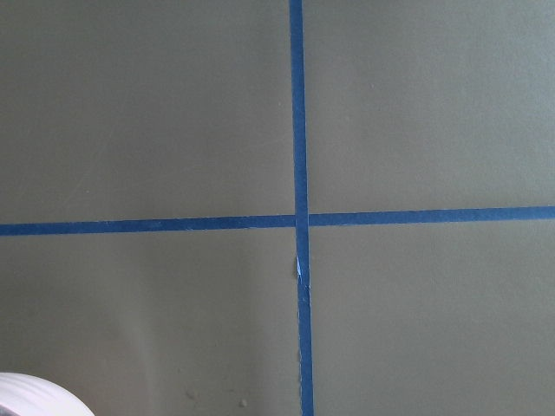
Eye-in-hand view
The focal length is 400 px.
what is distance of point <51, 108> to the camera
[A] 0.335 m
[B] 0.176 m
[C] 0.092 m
A

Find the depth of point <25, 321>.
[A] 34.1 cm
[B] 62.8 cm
A

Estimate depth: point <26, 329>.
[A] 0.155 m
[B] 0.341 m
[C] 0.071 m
B

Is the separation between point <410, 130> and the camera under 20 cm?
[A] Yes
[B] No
B

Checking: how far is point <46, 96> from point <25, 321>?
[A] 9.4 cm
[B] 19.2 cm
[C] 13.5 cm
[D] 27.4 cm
B

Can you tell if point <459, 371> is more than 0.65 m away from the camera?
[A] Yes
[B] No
B

